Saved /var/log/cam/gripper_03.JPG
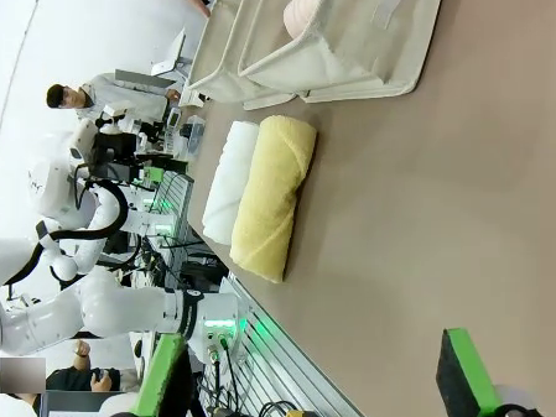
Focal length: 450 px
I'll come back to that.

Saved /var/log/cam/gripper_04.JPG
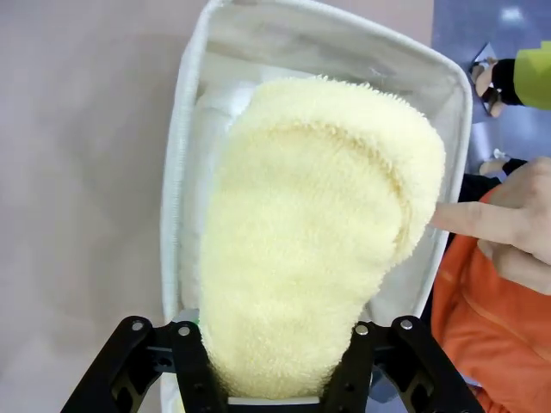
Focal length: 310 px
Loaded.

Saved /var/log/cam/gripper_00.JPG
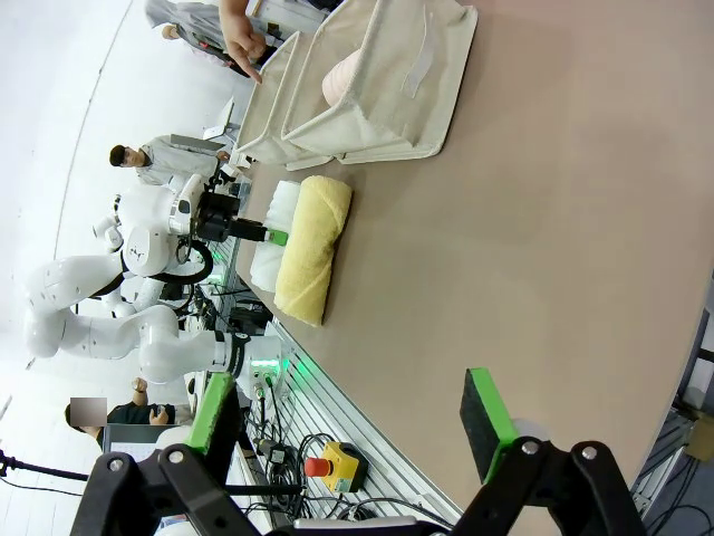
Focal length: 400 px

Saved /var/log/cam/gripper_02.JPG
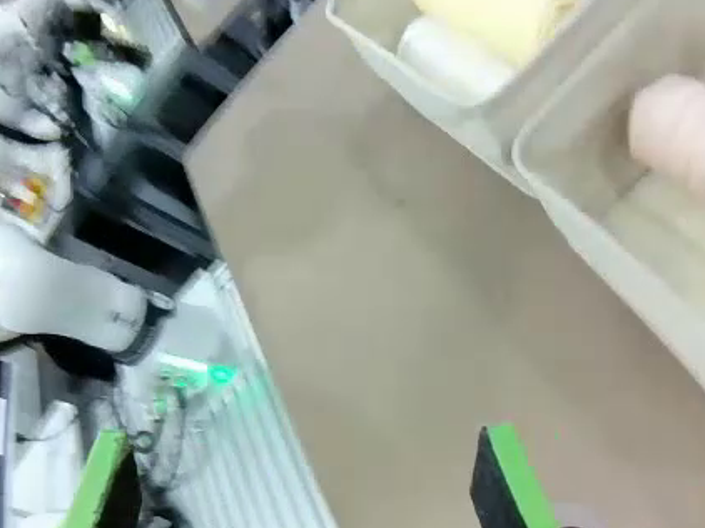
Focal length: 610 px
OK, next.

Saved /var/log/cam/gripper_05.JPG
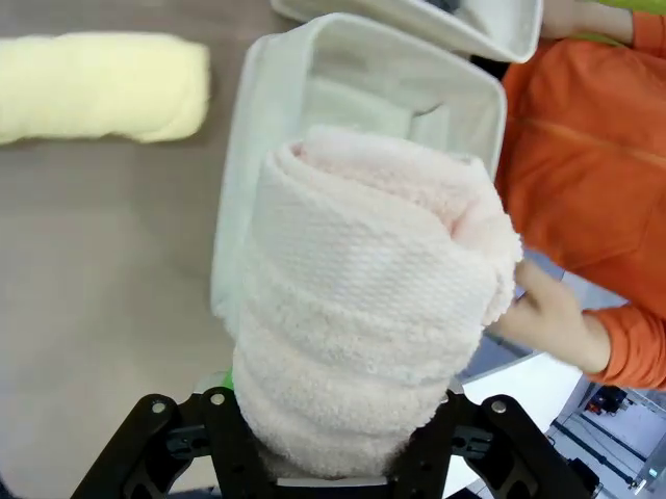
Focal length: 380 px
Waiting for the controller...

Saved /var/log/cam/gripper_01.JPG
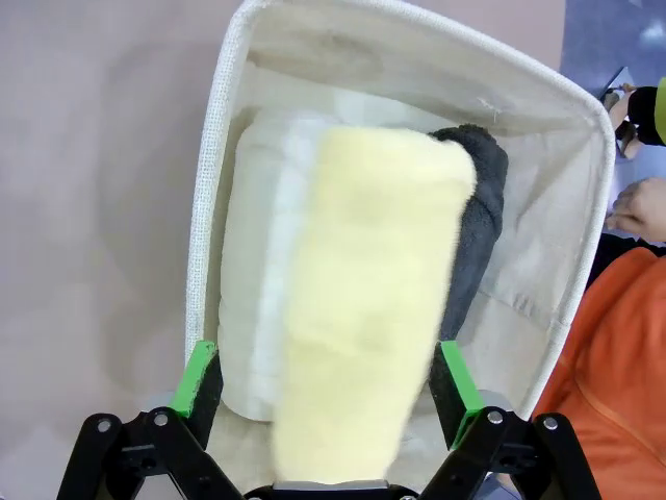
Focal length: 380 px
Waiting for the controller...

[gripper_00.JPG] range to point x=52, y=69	3349 mm
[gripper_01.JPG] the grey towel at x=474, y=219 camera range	238 mm
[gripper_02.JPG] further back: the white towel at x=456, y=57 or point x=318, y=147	point x=318, y=147
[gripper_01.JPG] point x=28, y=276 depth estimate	249 mm
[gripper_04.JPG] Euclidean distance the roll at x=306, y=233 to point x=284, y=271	12 mm
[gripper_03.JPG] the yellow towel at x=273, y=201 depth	590 mm
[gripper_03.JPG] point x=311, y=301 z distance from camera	543 mm
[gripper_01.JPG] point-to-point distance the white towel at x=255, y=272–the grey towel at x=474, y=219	144 mm
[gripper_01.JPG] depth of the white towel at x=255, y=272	220 mm
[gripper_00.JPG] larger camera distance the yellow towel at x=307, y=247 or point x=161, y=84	point x=161, y=84
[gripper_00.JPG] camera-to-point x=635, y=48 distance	237 mm
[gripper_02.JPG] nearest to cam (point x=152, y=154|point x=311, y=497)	point x=311, y=497
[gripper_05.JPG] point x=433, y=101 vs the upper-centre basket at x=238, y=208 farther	point x=433, y=101
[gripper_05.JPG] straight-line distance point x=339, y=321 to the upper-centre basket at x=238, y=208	249 mm
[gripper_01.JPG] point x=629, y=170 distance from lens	1326 mm
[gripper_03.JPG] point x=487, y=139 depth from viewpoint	340 mm
